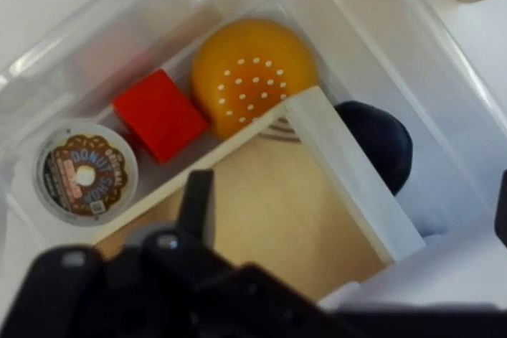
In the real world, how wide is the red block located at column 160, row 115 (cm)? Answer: 3.9
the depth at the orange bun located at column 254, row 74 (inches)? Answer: 10.6
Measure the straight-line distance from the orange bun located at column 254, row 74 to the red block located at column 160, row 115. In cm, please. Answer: 5.2
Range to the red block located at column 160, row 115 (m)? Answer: 0.256
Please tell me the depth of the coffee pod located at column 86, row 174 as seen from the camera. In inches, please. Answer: 9.5
